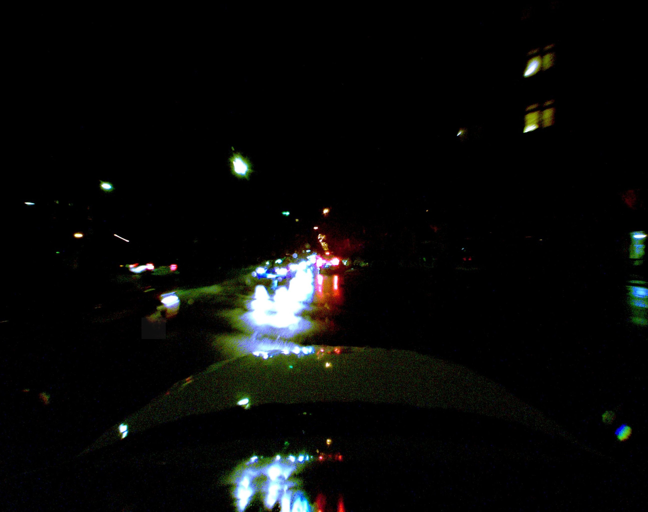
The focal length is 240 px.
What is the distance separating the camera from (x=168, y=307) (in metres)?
5.07

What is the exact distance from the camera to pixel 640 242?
16668mm

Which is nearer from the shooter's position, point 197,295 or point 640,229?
point 197,295

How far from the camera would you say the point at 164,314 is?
499 cm

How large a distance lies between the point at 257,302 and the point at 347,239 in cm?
1979

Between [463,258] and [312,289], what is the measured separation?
40.8 ft

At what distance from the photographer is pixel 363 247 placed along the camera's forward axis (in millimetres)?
58612

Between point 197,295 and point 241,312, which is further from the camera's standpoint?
point 197,295

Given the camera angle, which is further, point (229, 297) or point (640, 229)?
point (640, 229)

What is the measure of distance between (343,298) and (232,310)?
344cm

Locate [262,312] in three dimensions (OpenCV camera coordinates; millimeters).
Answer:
(-1756, 1511, 6447)

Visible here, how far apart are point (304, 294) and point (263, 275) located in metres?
5.21

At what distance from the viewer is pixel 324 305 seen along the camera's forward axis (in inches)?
284

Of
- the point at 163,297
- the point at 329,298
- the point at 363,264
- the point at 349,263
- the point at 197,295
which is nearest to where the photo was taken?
the point at 163,297

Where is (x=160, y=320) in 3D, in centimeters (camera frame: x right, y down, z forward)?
(-332, 129, 478)

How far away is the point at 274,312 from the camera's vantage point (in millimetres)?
6493

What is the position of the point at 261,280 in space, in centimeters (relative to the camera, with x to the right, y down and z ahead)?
(-375, 141, 1359)

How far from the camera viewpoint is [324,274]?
23.5m

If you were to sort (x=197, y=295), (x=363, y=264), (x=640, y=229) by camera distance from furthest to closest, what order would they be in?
1. (x=363, y=264)
2. (x=640, y=229)
3. (x=197, y=295)

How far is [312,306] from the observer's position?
273 inches

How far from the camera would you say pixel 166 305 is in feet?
16.3

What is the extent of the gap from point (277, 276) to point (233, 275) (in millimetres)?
34571

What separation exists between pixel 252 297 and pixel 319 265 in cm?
1504
